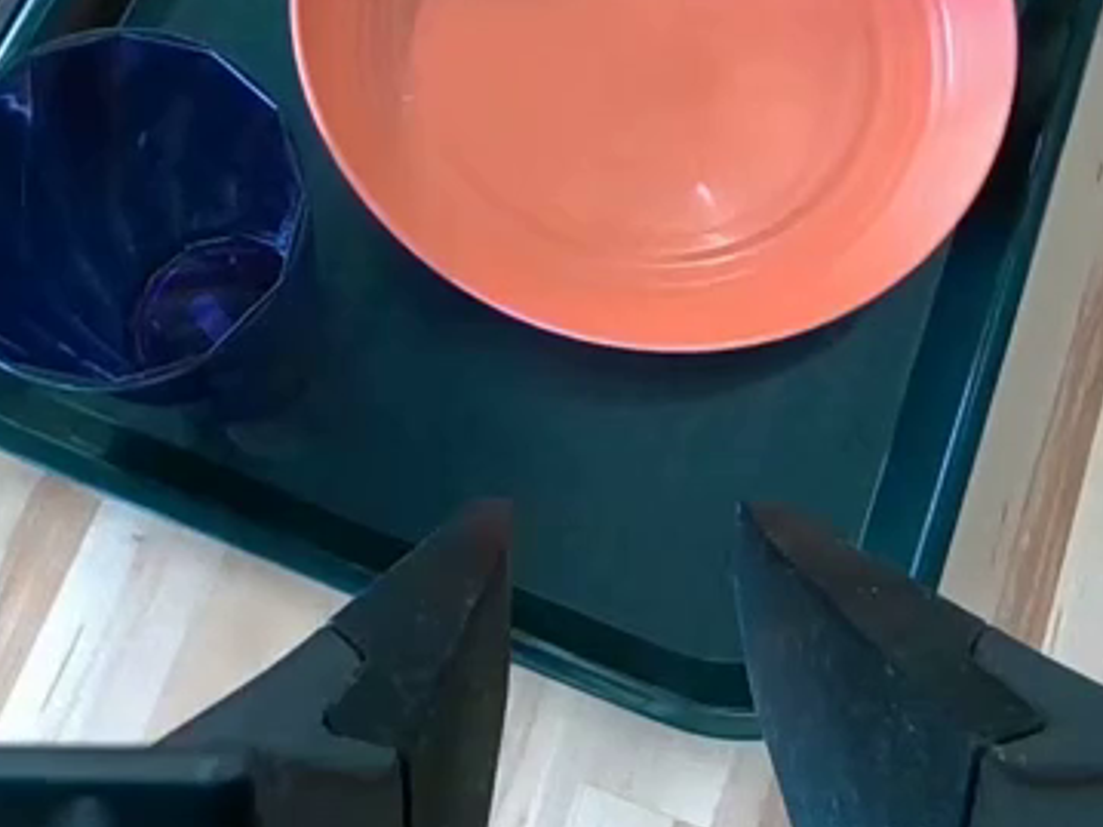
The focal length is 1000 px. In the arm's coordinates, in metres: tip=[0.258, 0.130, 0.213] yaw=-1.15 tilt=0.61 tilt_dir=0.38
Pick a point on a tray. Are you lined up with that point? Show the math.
Tray: pixel (459, 410)
Spot straight below the gripper: (560, 610)
Error right in the image ≈ -0.034 m
Error up in the image ≈ 0.066 m
Image right, in the arm's axes = (cos(yaw), sin(yaw)) = (cos(-1.15), sin(-1.15)) = (0.408, -0.913)
Image up, in the arm's axes = (-sin(yaw), cos(yaw)) = (0.913, 0.408)
Move = error right × image right + error up × image up = -0.034 × (0.408, -0.913) + 0.066 × (0.913, 0.408) = (0.046, 0.058) m
Target = tip + move = (0.258, 0.130) + (0.046, 0.058) = (0.304, 0.188) m
Length of the move = √(0.046² + 0.058²) = 0.074 m
Lined up (within 0.02 m)? 0.074 ≥ 0.02, so no
